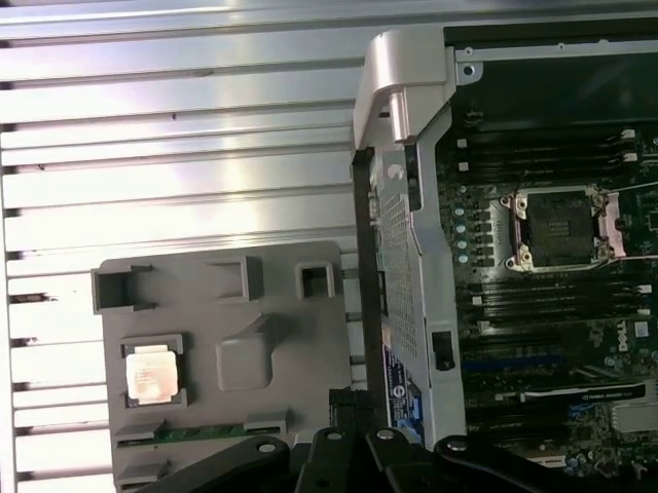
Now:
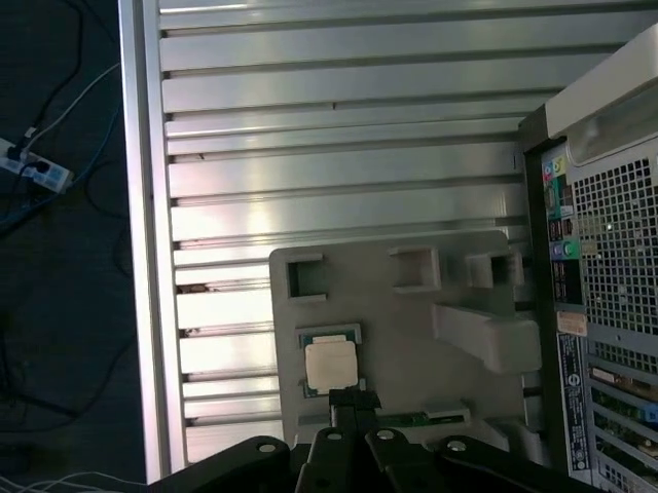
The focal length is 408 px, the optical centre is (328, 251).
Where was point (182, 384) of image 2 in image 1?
[13, 394]
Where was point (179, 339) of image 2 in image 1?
[11, 349]
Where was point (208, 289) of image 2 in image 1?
[46, 298]
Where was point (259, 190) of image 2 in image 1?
[99, 201]
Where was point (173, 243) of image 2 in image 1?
[7, 253]
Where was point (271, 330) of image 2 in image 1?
[103, 339]
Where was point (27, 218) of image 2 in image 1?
out of view
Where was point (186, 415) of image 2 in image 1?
[16, 424]
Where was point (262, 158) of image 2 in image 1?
[104, 169]
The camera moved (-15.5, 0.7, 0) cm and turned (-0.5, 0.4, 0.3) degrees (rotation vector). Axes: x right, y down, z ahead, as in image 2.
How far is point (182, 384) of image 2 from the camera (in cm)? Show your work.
Match in image 1: (13, 394)
Lens distortion: small
Without the rotation = (13, 394) rotated by (0.5, -0.4, -0.3) degrees = (10, 392)
Parallax in x = 10 − 182 = -172 px
Pixels from centre = 10 − 328 = -318 px
Depth = (focal length × move right − pixels from centre × move ahead) / parallax = (408 × (-15.5) − (-318) × 0) / (-172) = (-6324 − 0) / (-172) = -6324 / (-172) = 36.8 cm
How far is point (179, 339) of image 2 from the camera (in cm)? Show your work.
Match in image 1: (11, 349)
Lens distortion: small
Without the rotation = (11, 349) rotated by (0.5, -0.4, -0.3) degrees = (8, 347)
Parallax in x = 8 − 179 = -171 px
Pixels from centre = 8 − 328 = -320 px
Depth = (focal length × move right − pixels from centre × move ahead) / parallax = (408 × (-15.5) − (-320) × 0) / (-171) = (-6324 − 0) / (-171) = -6324 / (-171) = 37.0 cm
